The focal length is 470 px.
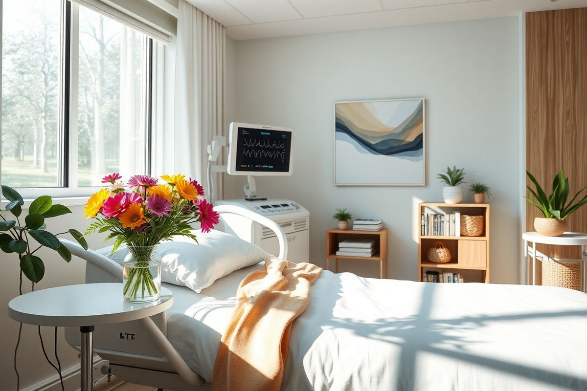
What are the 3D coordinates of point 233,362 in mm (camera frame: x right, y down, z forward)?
(-191, 528, 1483)

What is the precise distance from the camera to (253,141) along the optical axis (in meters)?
3.49

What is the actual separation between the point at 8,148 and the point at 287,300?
1656mm

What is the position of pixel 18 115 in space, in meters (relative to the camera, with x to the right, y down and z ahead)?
(-1.40, -0.41, 2.39)

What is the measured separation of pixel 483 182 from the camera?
3736mm

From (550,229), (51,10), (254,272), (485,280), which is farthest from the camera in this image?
(485,280)

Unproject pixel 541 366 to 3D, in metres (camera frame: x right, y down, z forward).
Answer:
(0.69, 0.47, 1.30)

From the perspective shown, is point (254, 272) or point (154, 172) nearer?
point (254, 272)

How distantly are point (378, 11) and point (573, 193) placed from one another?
1995 millimetres

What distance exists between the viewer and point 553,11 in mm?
3496

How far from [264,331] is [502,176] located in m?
2.84

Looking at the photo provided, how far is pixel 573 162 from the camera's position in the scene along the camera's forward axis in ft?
11.4

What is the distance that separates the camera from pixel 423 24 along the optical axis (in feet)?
12.6

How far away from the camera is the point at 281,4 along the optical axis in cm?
344

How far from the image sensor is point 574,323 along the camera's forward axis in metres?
1.56

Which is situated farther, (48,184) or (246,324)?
(48,184)

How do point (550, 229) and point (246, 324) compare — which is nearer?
point (246, 324)

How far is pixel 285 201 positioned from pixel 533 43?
7.28 feet

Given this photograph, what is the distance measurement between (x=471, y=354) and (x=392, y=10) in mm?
2879

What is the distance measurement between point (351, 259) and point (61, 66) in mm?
2583

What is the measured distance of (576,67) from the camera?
347 centimetres

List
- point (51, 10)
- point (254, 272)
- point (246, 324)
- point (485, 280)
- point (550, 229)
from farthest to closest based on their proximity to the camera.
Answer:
point (485, 280)
point (550, 229)
point (51, 10)
point (254, 272)
point (246, 324)

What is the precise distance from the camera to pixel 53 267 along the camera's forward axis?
7.76 feet
